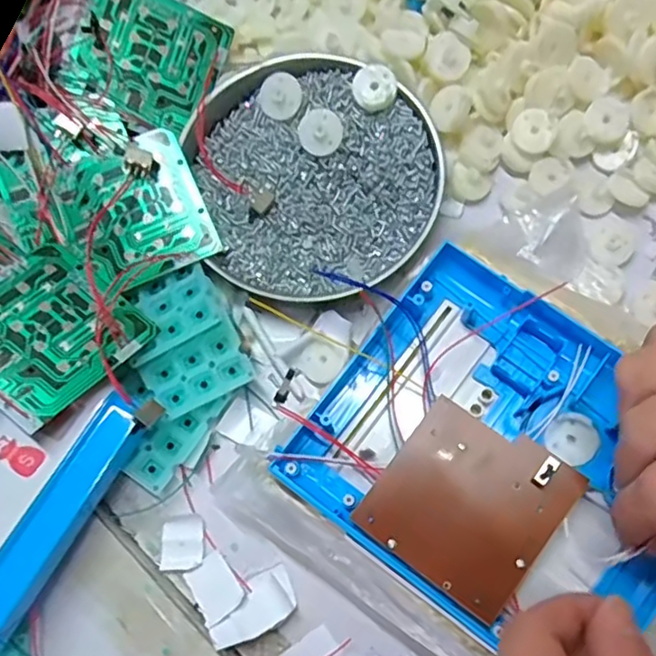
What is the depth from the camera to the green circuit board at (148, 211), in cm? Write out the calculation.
Opposite edges: (64, 249), (199, 192)
Physical size across the view ≈ 7.3 cm
Size in pixels = √((199 − 64)² + (249 − 192)²) = 147 px
Focal length ≈ 610 px
Distance = focal length × physical size / size in pixels = 610 × 7.3 / 147 = 30.3 cm
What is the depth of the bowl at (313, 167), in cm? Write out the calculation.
Opposite edges: (186, 162), (445, 162)
Physical size across the view ≈ 13.6 cm
Size in pixels = 445 − 186 = 259 px
Distance = focal length × physical size / size in pixels = 610 × 13.6 / 259 = 32.0 cm
